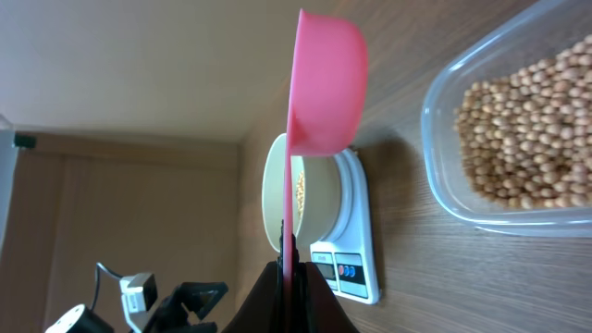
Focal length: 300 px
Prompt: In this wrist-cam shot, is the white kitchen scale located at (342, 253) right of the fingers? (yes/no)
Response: Yes

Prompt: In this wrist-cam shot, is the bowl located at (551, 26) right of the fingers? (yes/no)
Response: Yes

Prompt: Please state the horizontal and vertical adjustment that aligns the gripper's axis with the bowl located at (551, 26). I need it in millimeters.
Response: Aligning the claw with the bowl located at (551, 26) in the gripper frame takes 141 mm to the right and 73 mm up.

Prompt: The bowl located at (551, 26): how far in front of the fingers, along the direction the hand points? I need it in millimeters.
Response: Counting only the direction the gripper points, the bowl located at (551, 26) is ahead of the jaw tips by 110 mm.

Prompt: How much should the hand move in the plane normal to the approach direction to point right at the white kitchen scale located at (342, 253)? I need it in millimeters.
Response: Aligning the claw with the white kitchen scale located at (342, 253) in the gripper's own frame takes 67 mm to the right and 211 mm down.

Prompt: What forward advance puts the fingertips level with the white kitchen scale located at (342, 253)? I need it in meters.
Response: The axial distance from the jaws to the white kitchen scale located at (342, 253) is 0.26 m.

